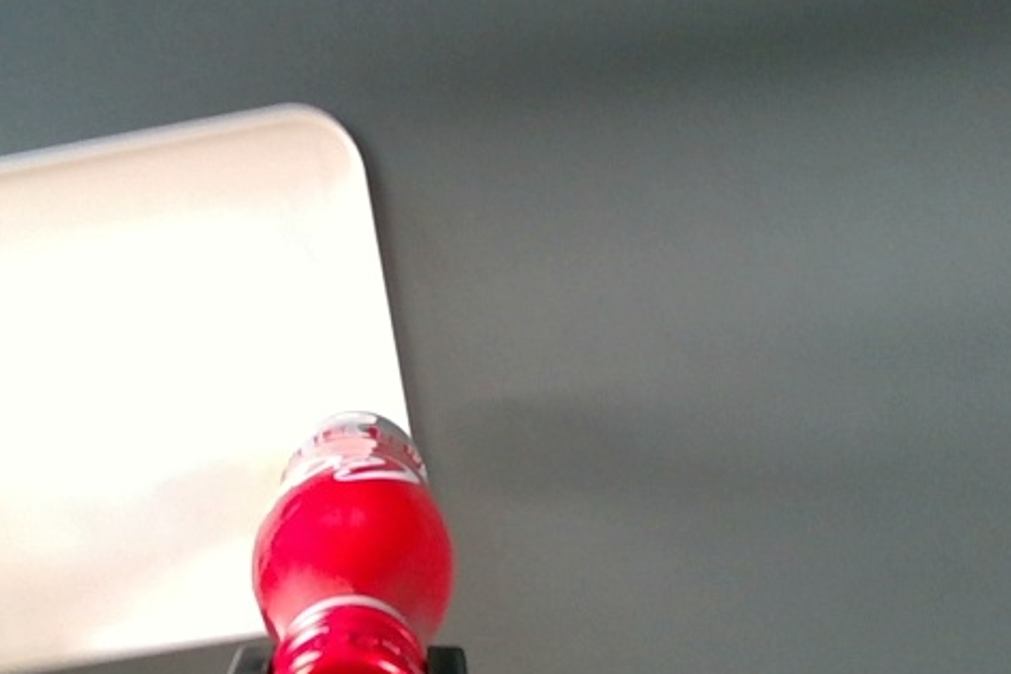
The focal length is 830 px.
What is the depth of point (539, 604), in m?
0.459
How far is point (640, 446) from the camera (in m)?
0.444
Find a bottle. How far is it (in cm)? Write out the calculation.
Pixel: (351, 546)
Edges: (259, 602), (447, 602)
Apparent size = 447 - 259 = 188 px
True size ~ 4.1 cm
Depth = focal length * true size / apparent size = 830 * 4.1 / 188 = 18.1 cm
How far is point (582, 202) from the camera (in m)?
0.422
